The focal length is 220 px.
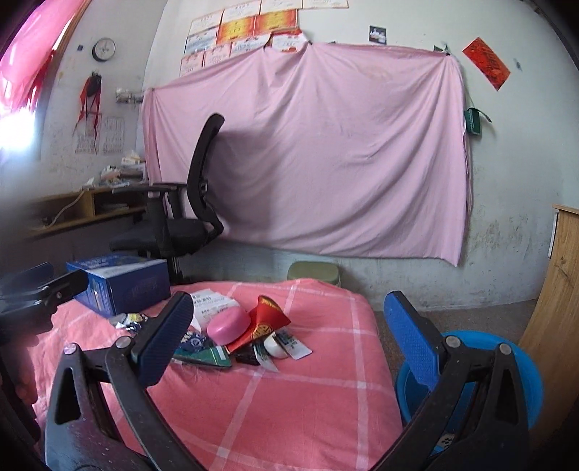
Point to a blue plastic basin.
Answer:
(531, 386)

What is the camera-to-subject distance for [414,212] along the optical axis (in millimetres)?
900

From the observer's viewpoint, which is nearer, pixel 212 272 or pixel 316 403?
pixel 316 403

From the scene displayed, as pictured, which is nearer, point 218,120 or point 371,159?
point 218,120

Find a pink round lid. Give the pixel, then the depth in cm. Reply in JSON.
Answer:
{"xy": [227, 326], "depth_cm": 21.9}

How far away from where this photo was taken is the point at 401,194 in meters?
0.891

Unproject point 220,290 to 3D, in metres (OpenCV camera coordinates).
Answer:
(-0.113, 0.102, 0.365)

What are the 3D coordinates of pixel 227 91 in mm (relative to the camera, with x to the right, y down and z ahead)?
(-314, -749, 996)

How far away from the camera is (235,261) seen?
1221mm

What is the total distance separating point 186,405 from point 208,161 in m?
1.142

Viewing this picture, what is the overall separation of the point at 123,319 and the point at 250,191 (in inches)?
35.54

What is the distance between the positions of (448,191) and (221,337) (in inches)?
42.67

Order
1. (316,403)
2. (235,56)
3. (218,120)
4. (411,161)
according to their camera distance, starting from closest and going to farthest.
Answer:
(316,403), (218,120), (411,161), (235,56)

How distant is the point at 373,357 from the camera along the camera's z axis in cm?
20.7

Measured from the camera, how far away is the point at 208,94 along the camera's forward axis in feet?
3.345

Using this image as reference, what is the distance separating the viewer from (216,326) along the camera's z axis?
8.85 inches

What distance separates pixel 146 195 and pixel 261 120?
648 millimetres

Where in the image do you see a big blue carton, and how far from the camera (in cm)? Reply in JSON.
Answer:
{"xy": [122, 286], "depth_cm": 25.2}

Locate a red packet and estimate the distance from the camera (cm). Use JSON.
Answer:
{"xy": [269, 319], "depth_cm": 23.2}

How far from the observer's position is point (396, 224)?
0.926 meters

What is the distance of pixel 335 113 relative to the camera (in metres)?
0.914

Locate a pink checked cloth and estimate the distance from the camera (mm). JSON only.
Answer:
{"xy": [274, 409], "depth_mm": 141}

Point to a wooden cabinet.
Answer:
(557,308)
